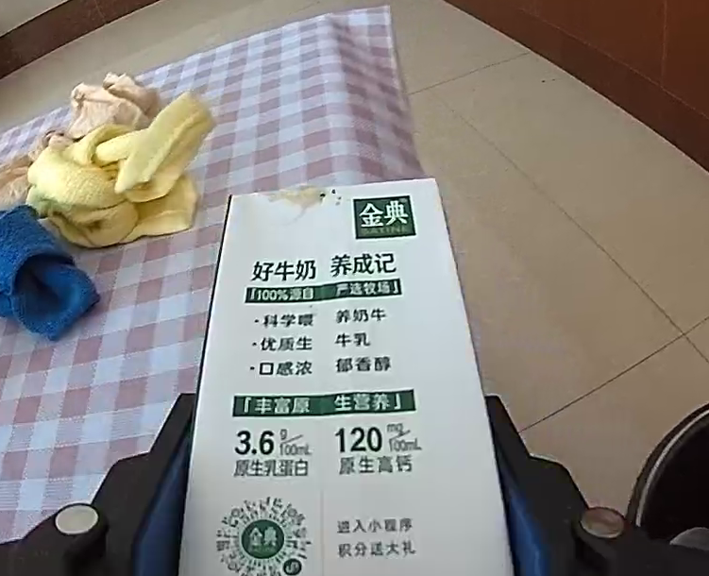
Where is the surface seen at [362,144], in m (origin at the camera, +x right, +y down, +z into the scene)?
(0.004, -0.077, 0.305)

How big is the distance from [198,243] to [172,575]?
0.699ft

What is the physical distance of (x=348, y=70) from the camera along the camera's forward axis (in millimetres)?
371

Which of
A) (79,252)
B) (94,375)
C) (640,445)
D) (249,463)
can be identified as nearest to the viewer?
(249,463)

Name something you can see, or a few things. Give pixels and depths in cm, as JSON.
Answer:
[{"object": "green-and-white milk carton", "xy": [345, 458], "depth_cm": 9.4}]

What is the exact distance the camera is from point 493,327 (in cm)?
76.3

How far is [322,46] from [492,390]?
1.543ft

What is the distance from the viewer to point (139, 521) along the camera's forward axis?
0.251 ft

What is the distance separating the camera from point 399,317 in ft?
0.37

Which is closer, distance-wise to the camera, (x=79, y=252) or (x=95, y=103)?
(x=79, y=252)

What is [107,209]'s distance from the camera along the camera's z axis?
27.8 centimetres

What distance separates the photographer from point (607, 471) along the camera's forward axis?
0.59 meters

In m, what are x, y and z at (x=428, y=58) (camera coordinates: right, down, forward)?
(0.179, -0.546, 1.300)

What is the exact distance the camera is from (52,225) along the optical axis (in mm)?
296

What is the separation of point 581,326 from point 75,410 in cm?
65.5

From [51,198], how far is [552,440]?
0.58m

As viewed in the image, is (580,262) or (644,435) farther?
(580,262)

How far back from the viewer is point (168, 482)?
0.285ft
